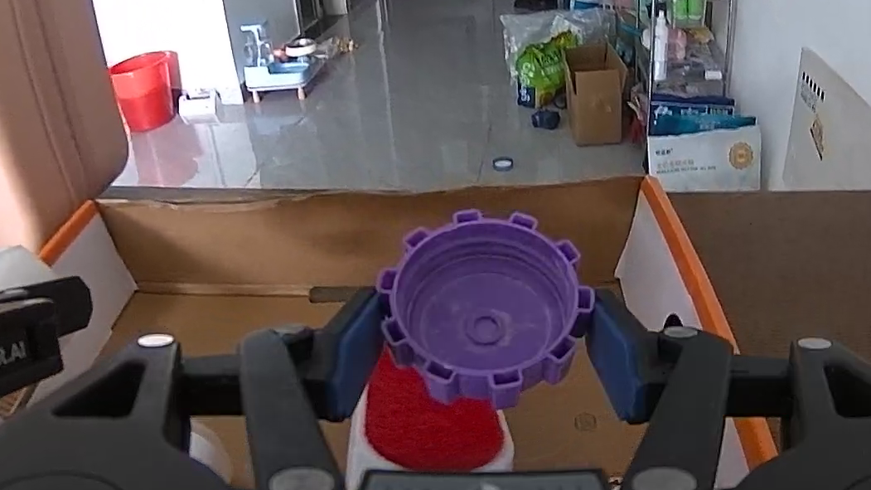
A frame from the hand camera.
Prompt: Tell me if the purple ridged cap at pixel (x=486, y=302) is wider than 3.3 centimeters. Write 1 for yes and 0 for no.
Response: 1

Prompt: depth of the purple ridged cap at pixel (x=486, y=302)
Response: 146 millimeters

